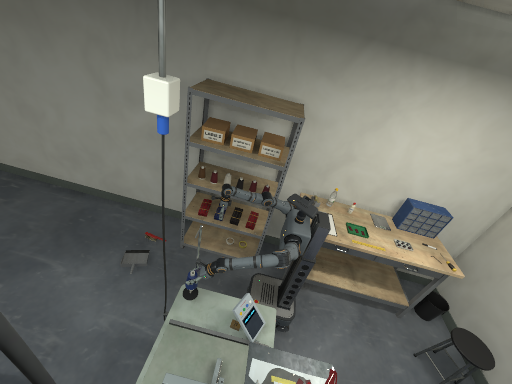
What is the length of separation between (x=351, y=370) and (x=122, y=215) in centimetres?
297.7

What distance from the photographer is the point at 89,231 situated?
2.668 metres

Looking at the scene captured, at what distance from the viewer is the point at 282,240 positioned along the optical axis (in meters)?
1.712

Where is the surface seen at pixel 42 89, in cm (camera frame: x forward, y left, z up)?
(241.9, 219.8, 105.5)

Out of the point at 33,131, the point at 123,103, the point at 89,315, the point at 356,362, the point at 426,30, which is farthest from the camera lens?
the point at 33,131

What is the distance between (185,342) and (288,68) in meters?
2.100

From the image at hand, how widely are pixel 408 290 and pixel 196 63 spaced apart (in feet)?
11.644

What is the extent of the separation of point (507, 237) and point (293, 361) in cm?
252.5

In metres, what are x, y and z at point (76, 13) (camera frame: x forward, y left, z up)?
(1.992, 1.522, 1.513)

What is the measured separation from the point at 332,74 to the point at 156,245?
2511 mm

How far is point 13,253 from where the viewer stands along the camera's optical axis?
2.283 meters

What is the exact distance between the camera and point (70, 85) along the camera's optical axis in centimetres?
235.0

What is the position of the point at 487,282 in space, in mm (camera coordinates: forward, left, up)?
(2388, -2354, -920)

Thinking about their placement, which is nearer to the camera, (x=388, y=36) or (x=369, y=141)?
(x=388, y=36)

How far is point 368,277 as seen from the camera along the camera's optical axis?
8.832 feet

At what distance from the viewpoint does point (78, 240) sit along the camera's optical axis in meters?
2.547

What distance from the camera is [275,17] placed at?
1804 millimetres

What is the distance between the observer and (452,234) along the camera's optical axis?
263.7 cm

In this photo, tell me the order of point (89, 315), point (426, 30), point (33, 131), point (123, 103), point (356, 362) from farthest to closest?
point (33, 131) > point (123, 103) > point (356, 362) > point (89, 315) > point (426, 30)

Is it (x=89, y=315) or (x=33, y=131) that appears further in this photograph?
(x=33, y=131)

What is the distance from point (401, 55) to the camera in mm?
1816

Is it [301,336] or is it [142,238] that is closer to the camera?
[301,336]

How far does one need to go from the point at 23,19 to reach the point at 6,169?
2.027m
